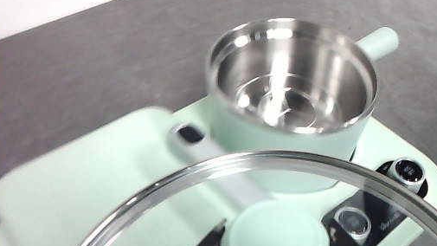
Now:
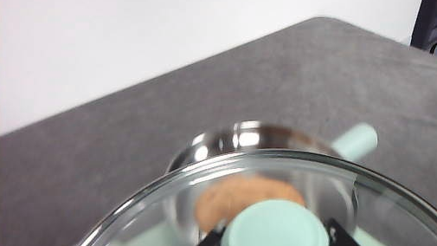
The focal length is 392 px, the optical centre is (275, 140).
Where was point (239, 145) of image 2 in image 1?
[274, 38]
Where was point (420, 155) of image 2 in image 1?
[435, 66]
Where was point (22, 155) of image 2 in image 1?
[66, 43]
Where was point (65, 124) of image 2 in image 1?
[101, 17]
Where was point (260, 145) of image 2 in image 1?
[291, 40]
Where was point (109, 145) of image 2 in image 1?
[144, 39]
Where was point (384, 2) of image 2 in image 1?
out of view
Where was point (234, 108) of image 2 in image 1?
[260, 12]
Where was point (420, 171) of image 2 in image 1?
[434, 81]
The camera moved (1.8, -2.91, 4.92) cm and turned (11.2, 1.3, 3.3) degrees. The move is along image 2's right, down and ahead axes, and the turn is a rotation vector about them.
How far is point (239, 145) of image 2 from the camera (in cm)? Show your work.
Same point in image 1: (274, 38)
Lens distortion: small
With the camera's turn undone = (274, 38) rotated by (-11.2, -1.3, -3.3) degrees = (262, 117)
Parallax in y = 117 − 145 = -28 px
Pixels from centre = 117 − 140 = -23 px
Depth = (focal length × move down − pixels from centre × move ahead) ÷ parallax = (392 × (-2.91) − (-23) × 4.92) ÷ (-28) = (-1140.72 − (-113.16)) ÷ (-28) = -1027.56 ÷ (-28) = 36.7 cm
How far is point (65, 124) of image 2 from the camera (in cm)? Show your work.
Same point in image 1: (101, 17)
Lens distortion: small
With the camera's turn undone = (101, 17) rotated by (-11.2, -1.3, -3.3) degrees = (93, 106)
Parallax in x = 93 − 65 = 28 px
Pixels from centre = 93 − 275 = -182 px
Depth = (focal length × move right − pixels from centre × move ahead) ÷ parallax = (392 × 1.8 − (-182) × 4.92) ÷ 28 = (705.6 − (-895.44)) ÷ 28 = 1601.04 ÷ 28 = 57.2 cm
